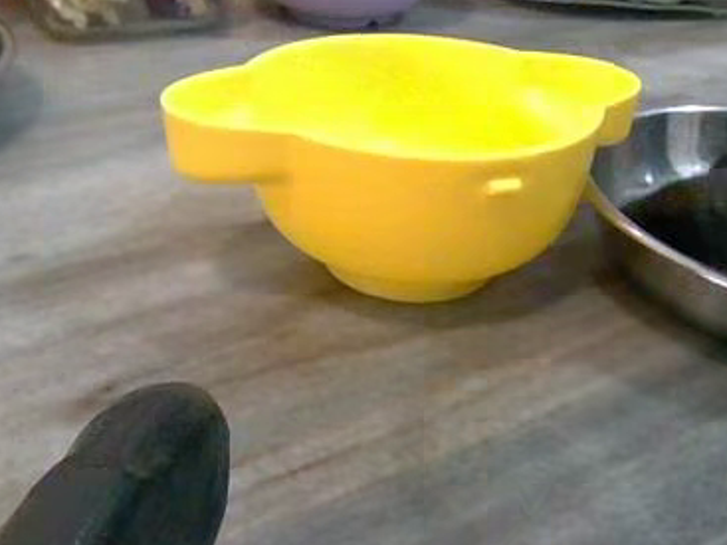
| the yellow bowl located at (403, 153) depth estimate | 19 centimetres. |
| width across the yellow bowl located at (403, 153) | 11 centimetres. |
